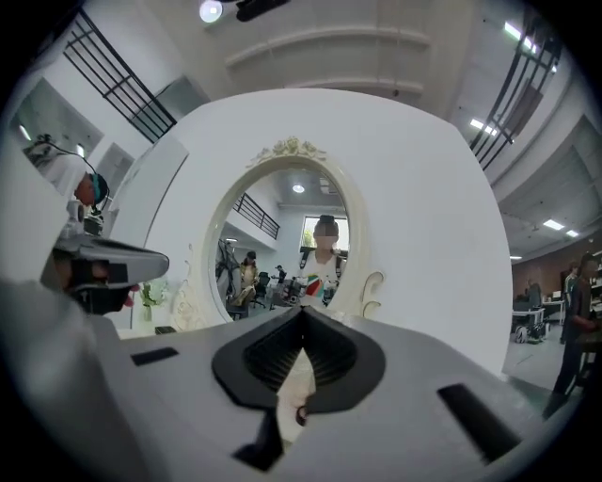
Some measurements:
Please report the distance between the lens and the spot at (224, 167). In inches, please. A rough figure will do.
roughly 22 inches
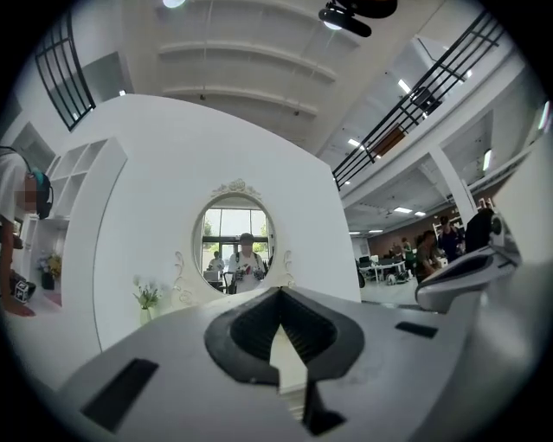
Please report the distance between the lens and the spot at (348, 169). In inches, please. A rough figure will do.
roughly 126 inches
